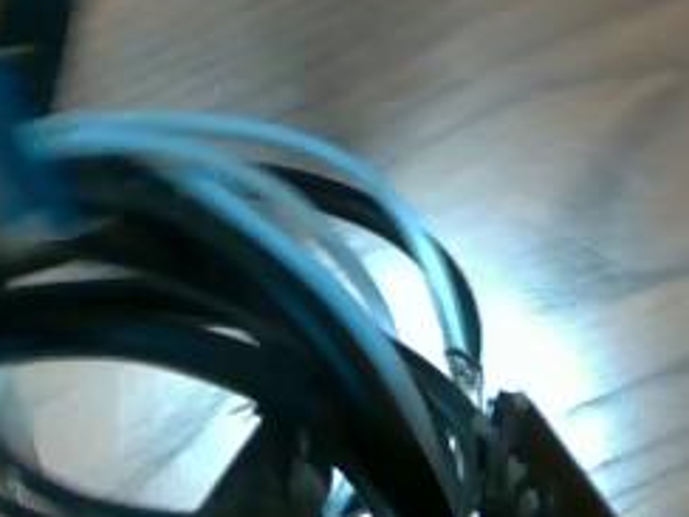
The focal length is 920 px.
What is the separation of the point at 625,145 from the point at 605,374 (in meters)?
0.06

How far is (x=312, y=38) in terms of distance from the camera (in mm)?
199

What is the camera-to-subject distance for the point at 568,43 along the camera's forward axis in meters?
0.20

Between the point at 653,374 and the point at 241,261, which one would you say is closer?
the point at 241,261

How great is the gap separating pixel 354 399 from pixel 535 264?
126 millimetres

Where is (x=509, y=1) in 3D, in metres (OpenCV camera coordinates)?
(0.037, -0.057, 0.198)

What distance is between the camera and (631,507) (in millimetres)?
243

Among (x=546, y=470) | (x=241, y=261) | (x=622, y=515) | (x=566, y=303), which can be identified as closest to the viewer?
(x=546, y=470)

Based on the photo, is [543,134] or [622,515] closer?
[543,134]

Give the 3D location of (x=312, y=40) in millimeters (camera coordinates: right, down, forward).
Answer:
(-7, -48, 199)

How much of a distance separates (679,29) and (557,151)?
39 mm

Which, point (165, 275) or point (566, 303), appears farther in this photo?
point (566, 303)

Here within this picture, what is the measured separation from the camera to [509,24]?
200 mm

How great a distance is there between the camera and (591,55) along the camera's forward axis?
203 mm

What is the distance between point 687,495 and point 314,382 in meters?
0.17

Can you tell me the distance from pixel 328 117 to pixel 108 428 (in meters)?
0.09

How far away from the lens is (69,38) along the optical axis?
0.647 ft

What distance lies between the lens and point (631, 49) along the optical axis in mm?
203

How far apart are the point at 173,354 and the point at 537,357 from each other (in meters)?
0.14

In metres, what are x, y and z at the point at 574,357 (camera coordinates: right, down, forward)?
(0.057, 0.024, 0.228)

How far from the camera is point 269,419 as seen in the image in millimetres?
91

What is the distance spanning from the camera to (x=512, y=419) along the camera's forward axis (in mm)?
87

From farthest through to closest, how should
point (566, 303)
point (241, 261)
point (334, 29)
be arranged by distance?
point (566, 303) > point (334, 29) > point (241, 261)
